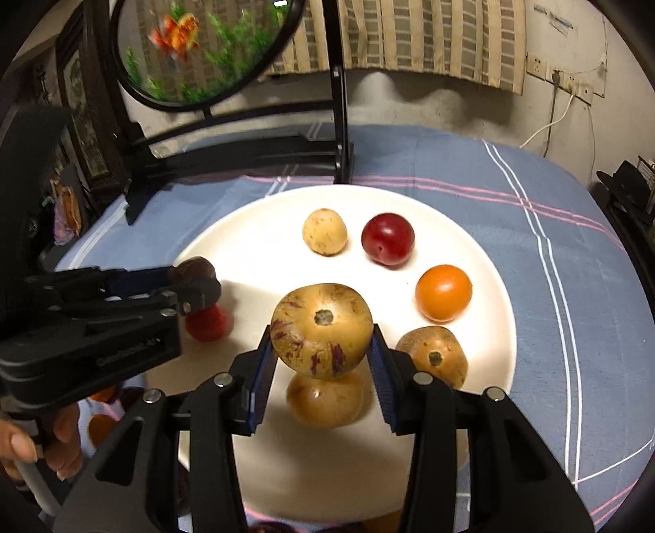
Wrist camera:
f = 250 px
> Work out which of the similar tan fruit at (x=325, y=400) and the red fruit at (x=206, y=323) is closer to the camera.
the similar tan fruit
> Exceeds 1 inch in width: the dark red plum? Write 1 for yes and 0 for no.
1
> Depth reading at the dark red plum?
7 inches
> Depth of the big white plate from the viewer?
9 inches
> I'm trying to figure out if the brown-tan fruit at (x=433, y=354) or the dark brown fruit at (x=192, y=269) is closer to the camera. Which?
the brown-tan fruit
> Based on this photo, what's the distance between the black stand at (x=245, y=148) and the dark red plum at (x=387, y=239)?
9 inches
